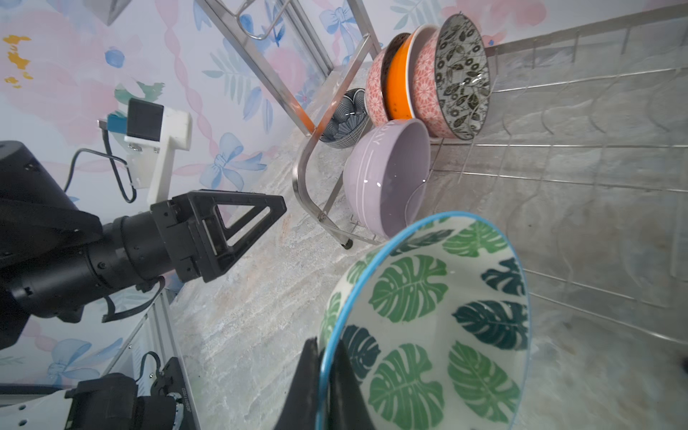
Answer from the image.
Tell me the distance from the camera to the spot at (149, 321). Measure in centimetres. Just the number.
59.4

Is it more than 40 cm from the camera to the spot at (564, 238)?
No.

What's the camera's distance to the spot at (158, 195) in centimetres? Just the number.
20.8

